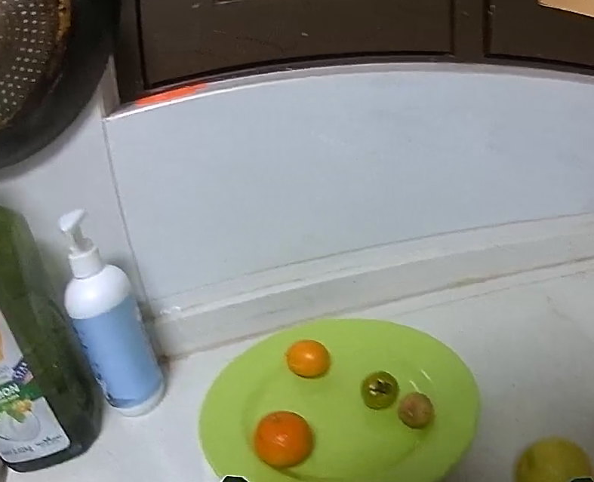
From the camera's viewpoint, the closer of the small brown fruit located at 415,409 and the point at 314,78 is the small brown fruit located at 415,409.
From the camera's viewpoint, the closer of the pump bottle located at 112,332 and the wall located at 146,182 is the pump bottle.
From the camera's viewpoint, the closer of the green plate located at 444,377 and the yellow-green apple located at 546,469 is the yellow-green apple.
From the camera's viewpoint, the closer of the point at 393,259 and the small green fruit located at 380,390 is the small green fruit located at 380,390.
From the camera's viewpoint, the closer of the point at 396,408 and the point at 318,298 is the point at 396,408.
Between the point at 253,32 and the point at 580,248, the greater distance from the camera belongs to the point at 580,248.
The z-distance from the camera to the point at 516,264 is 52.2 cm.
